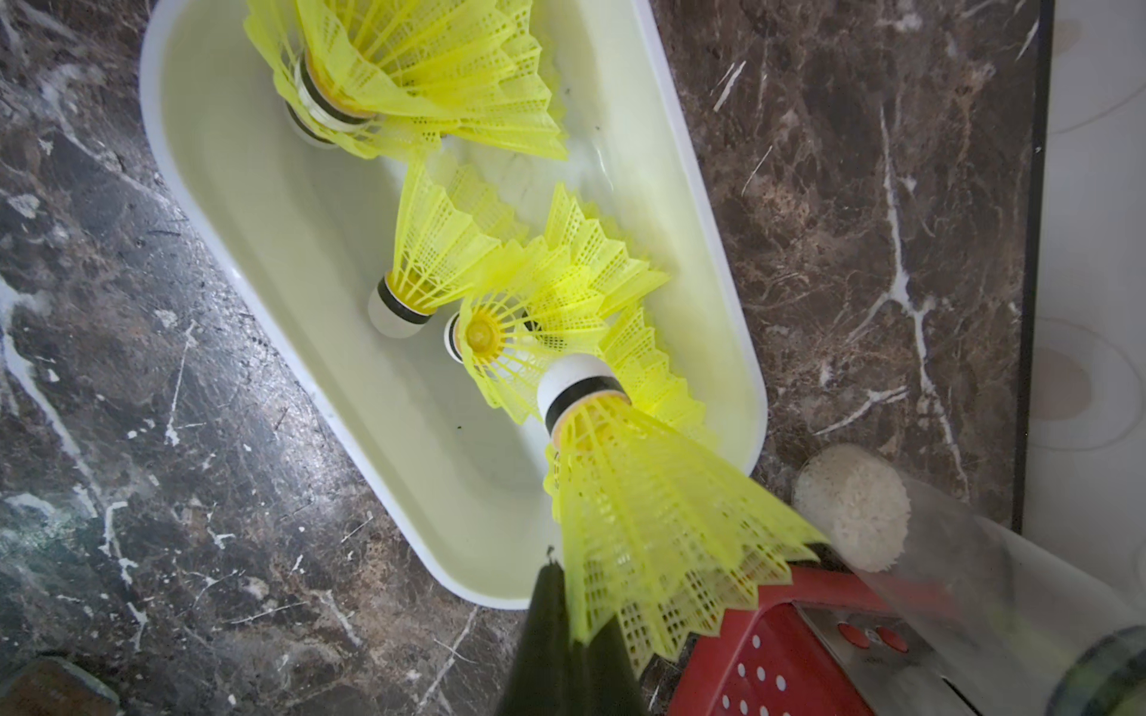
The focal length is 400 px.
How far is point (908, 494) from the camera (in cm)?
23.8
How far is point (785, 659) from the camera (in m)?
0.221
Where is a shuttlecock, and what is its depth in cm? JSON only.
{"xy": [455, 222], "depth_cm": 14.7}
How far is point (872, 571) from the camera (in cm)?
23.3
